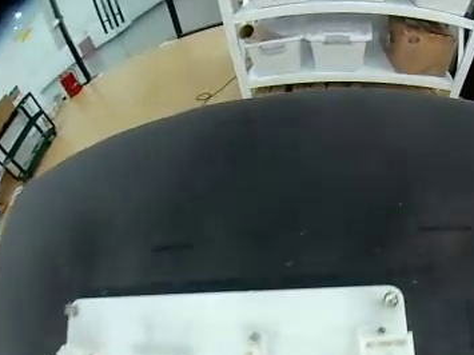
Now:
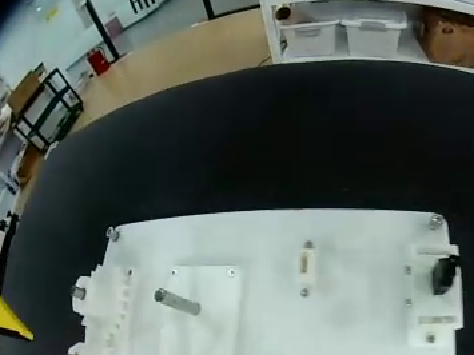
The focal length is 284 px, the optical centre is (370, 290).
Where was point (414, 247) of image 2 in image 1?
[363, 341]
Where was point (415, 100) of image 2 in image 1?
[370, 139]
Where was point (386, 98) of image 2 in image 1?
[337, 139]
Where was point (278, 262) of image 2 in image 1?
[227, 353]
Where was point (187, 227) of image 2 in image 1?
[138, 310]
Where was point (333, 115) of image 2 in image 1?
[278, 167]
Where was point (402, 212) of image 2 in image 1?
[353, 289]
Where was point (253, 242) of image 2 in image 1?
[201, 330]
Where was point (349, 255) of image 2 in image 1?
[298, 344]
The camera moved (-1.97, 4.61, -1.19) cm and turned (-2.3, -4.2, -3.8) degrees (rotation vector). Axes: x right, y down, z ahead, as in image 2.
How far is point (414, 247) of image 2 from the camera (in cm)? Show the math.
Match in image 1: (363, 341)
Lens distortion: small
Corrected for the turn = (363, 341) rotated by (2.3, 4.2, 3.8) degrees = (381, 329)
Parallax in y = 329 - 247 = 82 px
Pixels from centre = 329 - 290 = 39 px
Depth = (focal length × move down - pixels from centre × move ahead) / parallax = (284 × 4.61 - 39 × (-1.19)) / 82 = (1309.24 - (-46.41)) / 82 = 1355.65 / 82 = 16.5 cm
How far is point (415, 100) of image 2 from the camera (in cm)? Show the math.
Match in image 1: (370, 139)
Lens distortion: too large to triangulate
Depth by eye ≈ 23.1 cm
